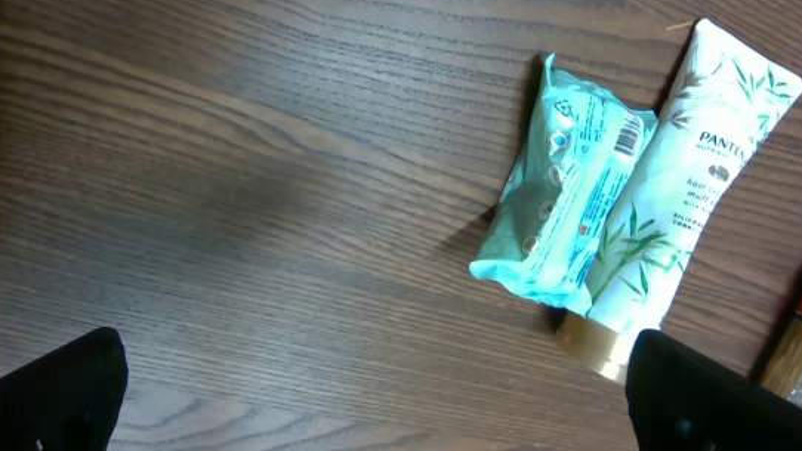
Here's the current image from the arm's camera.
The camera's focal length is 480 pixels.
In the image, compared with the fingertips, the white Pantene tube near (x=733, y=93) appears higher.
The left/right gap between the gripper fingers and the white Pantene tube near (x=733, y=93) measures 21 centimetres right.
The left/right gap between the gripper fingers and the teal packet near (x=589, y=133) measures 11 centimetres right.
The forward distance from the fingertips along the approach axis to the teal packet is 16 centimetres.
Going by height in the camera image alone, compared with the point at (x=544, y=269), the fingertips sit lower.
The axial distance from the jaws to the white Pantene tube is 20 centimetres.
